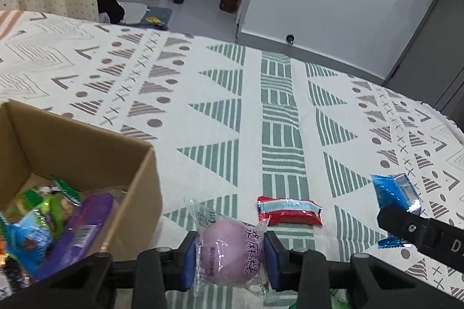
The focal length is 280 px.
**Question:** What's the range from the camera to the cardboard box at column 46, row 160? Round it. Reply in plain English.
**Answer:** 22 cm or so.

**Question:** Does the red packet at column 289, row 211 have a width larger than 1 cm? Write 1 for yes and 0 for no.
**Answer:** 1

**Question:** Find the distance between the patterned tablecloth at column 272, row 89 and the camera. Round it. Reply in plain English.
**Answer:** It's roughly 43 cm from the lens.

**Question:** Can you measure the cardboard box at column 46, row 160 to the red packet at column 289, row 211? Round it. Reply in plain English.
**Answer:** Straight line: 25 cm.

